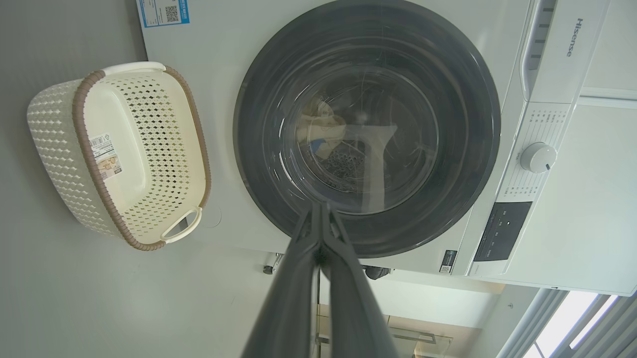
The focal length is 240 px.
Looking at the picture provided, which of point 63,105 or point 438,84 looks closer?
point 63,105

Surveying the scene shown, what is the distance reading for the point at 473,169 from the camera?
412mm

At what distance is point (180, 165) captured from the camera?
51.3 centimetres

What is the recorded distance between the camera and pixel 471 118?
0.388 m

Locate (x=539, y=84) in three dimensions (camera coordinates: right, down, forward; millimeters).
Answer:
(356, -148, 372)

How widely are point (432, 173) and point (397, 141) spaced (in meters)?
0.089

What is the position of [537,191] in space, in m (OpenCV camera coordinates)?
(0.417, 0.029, 0.445)

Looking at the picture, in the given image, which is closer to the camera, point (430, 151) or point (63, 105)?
point (63, 105)

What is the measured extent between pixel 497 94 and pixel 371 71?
202mm

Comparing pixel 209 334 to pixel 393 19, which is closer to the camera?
pixel 393 19

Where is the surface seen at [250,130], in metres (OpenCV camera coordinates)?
(-0.130, -0.086, 0.458)

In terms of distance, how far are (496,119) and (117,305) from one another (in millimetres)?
785

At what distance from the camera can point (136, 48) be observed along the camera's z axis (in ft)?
1.536

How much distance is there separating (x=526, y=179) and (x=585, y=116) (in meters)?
0.138

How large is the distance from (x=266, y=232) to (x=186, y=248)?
275mm

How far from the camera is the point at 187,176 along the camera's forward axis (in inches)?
20.51

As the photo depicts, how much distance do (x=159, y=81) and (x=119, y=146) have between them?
0.152 meters

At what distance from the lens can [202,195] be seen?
1.689ft

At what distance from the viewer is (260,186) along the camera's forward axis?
49.6cm

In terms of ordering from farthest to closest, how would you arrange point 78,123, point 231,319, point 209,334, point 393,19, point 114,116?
point 231,319, point 209,334, point 114,116, point 393,19, point 78,123

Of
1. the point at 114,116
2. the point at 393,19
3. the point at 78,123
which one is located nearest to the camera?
the point at 78,123

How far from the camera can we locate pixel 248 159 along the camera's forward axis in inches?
18.81

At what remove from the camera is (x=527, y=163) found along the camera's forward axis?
1.358 feet
